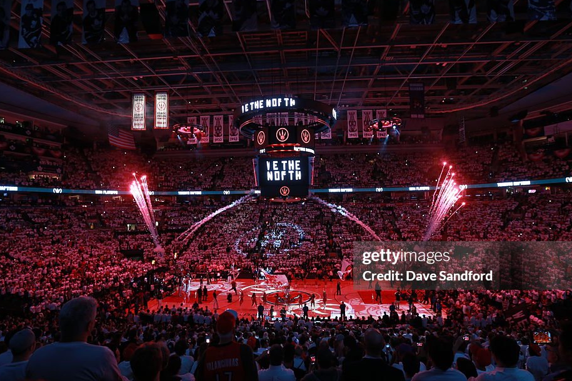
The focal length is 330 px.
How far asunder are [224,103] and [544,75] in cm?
2442

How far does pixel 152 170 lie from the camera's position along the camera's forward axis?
145 feet

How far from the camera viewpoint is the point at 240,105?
16.9 meters

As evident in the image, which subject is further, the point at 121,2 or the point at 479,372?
the point at 121,2

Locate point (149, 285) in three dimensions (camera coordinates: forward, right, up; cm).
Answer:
(2396, -988, -687)

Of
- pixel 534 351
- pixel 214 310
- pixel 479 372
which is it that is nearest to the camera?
pixel 479 372

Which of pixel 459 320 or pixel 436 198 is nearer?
pixel 459 320

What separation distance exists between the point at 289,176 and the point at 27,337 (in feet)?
46.8

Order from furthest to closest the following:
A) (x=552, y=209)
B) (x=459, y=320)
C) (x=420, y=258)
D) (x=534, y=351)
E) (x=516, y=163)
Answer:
(x=516, y=163) → (x=552, y=209) → (x=420, y=258) → (x=459, y=320) → (x=534, y=351)

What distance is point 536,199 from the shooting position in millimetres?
32237

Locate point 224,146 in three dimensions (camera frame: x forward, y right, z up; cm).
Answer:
(4520, -844, 600)

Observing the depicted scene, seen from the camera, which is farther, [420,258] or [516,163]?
[516,163]

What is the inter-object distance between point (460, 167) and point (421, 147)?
5.54 meters

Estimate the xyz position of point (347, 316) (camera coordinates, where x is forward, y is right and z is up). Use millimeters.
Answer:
(18241, 3446, -7054)

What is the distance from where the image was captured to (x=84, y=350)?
2.60 m

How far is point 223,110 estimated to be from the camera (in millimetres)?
31121

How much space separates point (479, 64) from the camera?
855 inches

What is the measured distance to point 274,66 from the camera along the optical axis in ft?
67.6

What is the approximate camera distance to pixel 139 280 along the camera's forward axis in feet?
78.3

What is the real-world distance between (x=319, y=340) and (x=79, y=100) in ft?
90.3

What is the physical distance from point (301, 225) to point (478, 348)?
31.4 metres

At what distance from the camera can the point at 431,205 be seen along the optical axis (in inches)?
1539

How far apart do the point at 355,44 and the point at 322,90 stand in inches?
300
